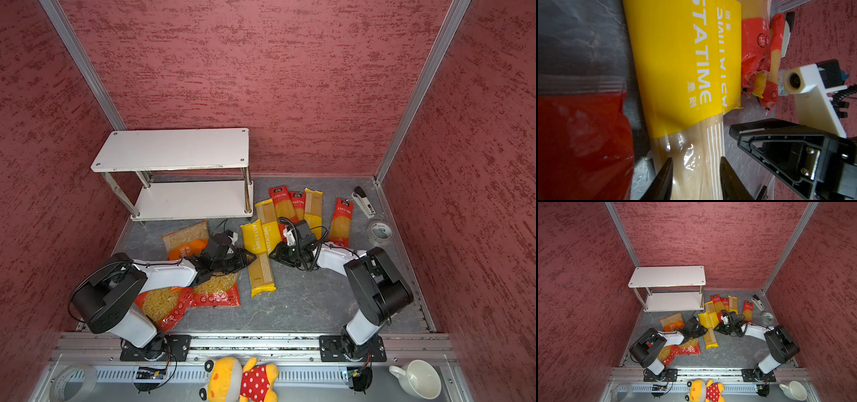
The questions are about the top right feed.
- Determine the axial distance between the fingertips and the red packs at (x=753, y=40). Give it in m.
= 0.130
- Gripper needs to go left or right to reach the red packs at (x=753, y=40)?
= right
